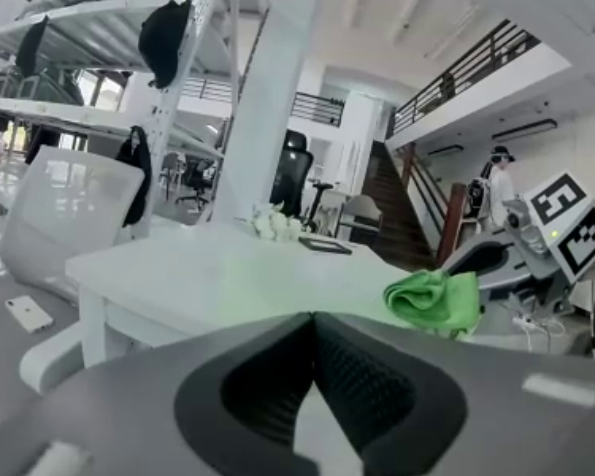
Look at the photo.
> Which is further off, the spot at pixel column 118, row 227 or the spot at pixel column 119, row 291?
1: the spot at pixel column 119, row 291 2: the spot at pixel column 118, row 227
2
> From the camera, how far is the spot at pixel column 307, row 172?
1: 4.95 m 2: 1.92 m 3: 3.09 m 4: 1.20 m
2
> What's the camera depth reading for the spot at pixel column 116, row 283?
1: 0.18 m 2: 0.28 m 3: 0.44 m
2
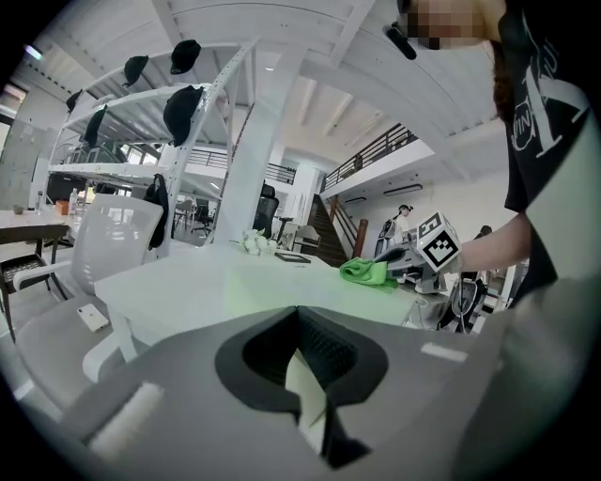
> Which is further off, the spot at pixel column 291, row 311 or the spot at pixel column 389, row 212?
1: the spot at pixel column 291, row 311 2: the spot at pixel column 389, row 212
2
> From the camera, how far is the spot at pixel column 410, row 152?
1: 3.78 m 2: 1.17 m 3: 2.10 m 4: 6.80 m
3
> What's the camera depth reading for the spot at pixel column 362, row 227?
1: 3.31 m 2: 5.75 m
1
